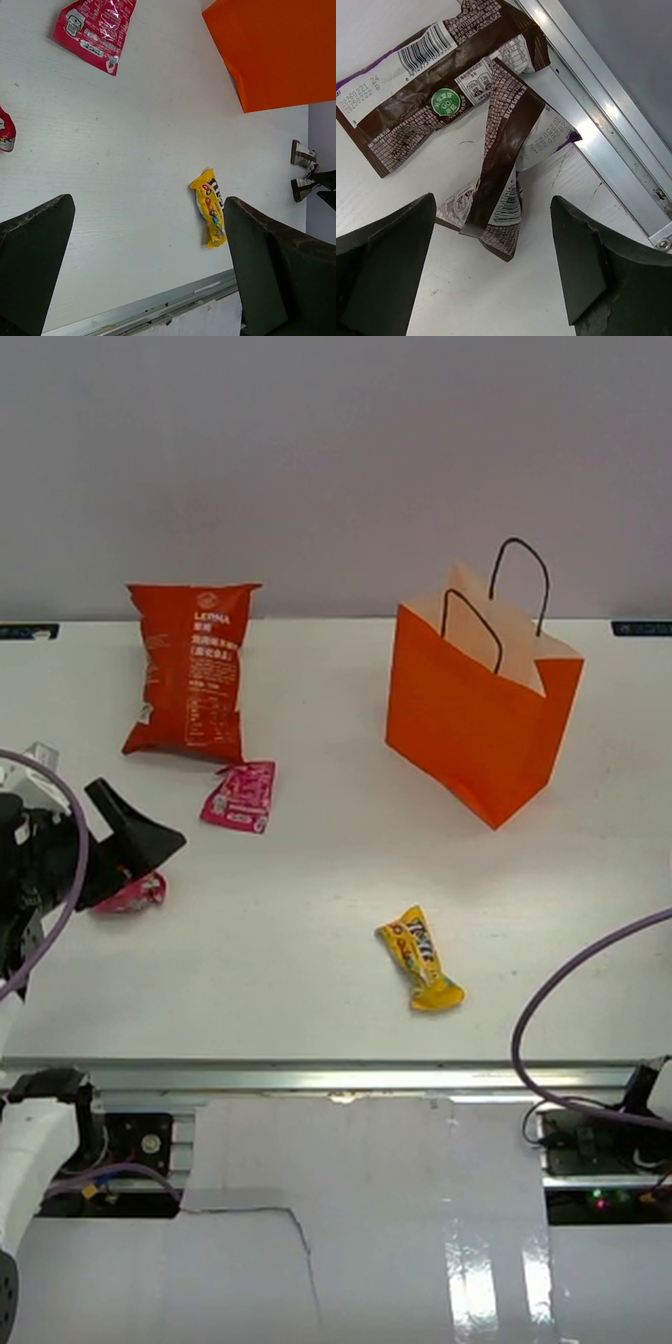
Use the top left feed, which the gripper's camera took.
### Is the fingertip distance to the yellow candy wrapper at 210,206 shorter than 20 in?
yes

